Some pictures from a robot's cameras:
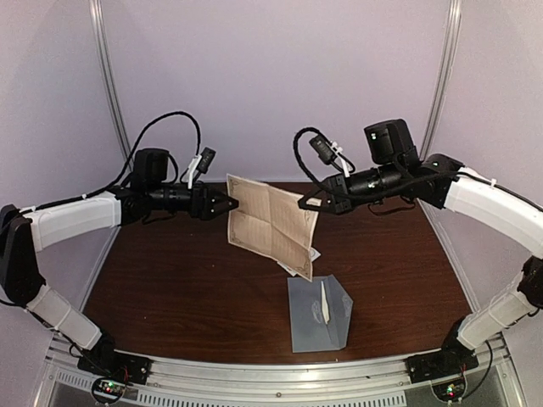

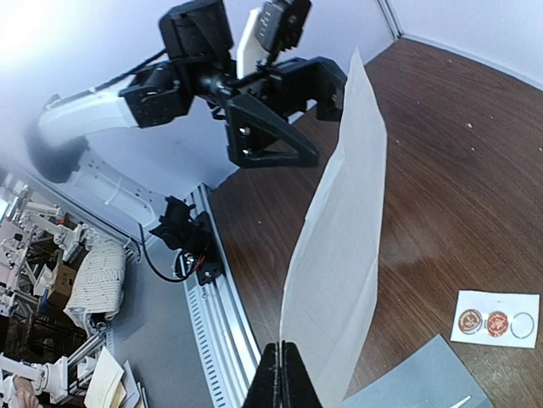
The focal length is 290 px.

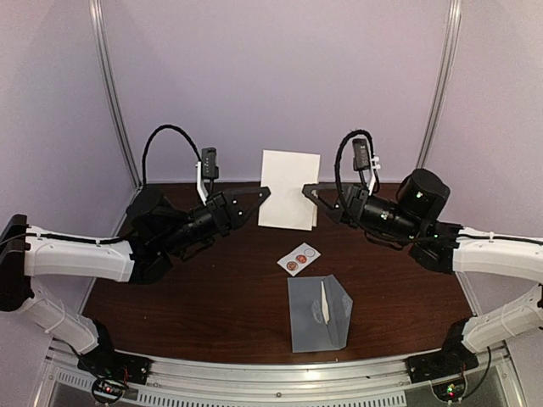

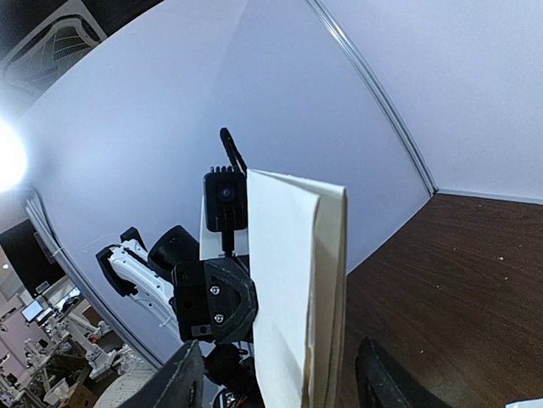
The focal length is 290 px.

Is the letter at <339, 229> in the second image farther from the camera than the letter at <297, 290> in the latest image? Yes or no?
yes
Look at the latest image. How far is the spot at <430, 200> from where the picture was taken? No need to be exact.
~79 centimetres
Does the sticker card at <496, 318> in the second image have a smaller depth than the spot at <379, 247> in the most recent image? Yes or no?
yes
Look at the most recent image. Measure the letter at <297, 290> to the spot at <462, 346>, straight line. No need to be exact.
~44 centimetres
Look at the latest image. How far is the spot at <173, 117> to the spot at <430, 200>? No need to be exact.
~76 centimetres
